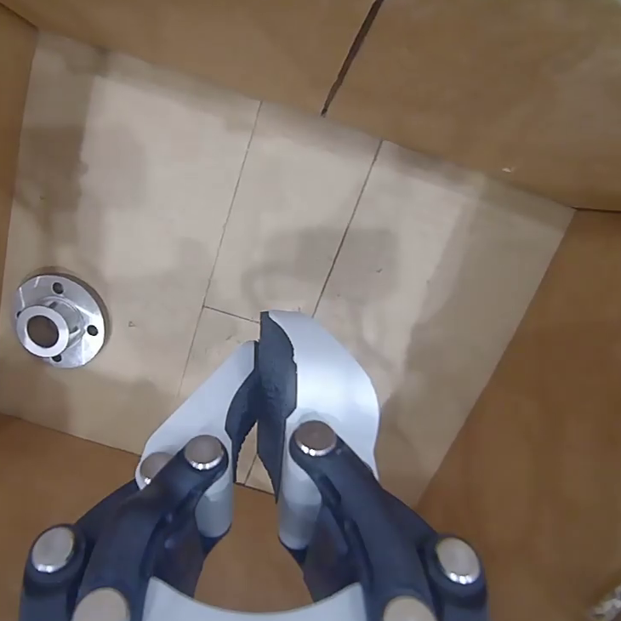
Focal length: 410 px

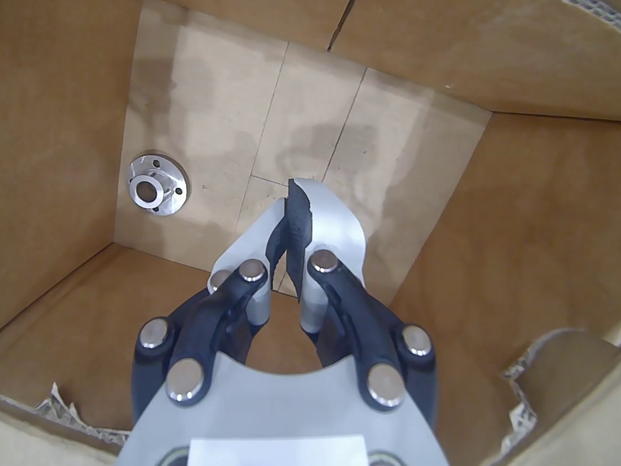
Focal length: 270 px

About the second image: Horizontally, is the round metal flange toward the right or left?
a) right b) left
b) left
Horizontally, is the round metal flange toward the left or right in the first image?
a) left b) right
a) left
